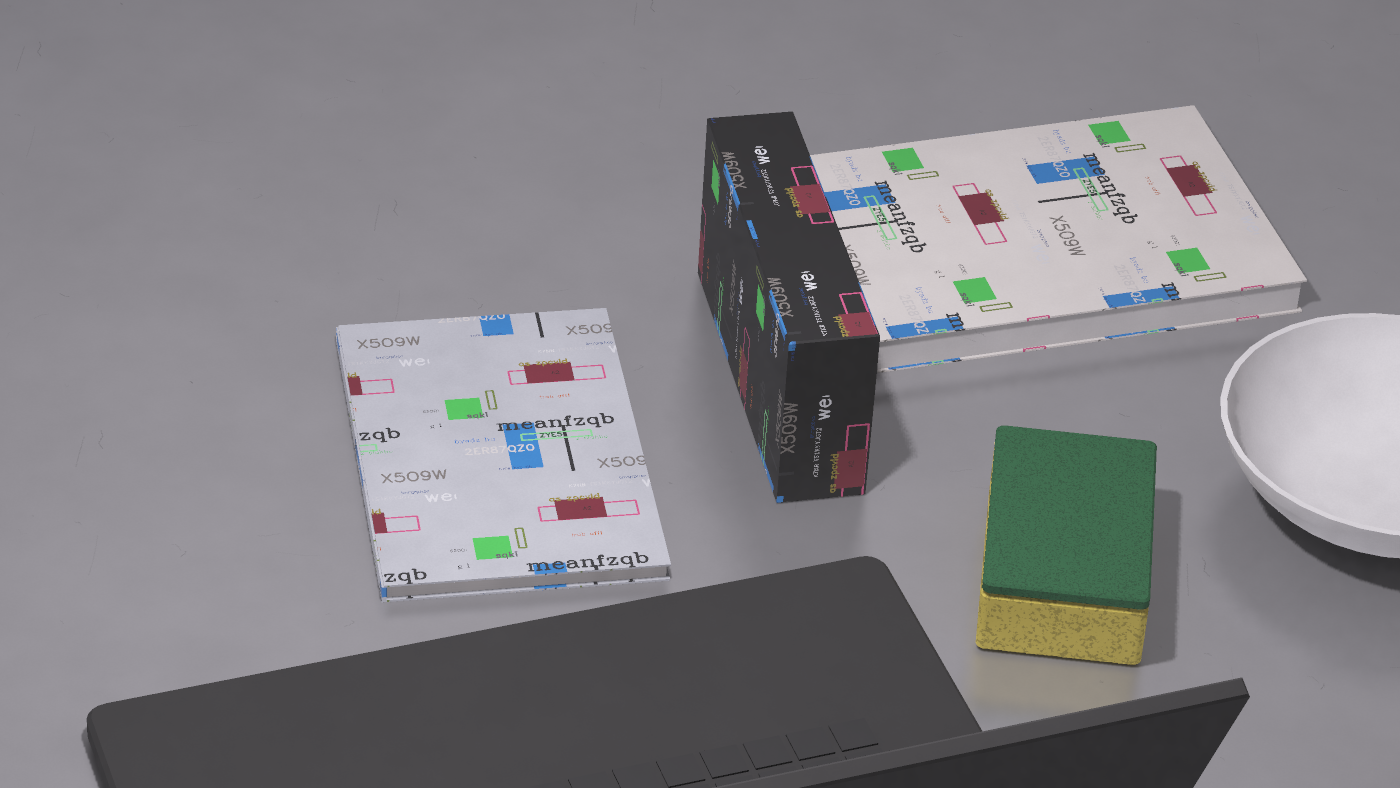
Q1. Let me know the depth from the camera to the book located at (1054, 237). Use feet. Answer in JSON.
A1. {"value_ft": 7.0}

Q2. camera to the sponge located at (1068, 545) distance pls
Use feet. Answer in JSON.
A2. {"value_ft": 6.3}

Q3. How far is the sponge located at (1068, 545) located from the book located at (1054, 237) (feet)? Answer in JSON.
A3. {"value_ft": 0.8}

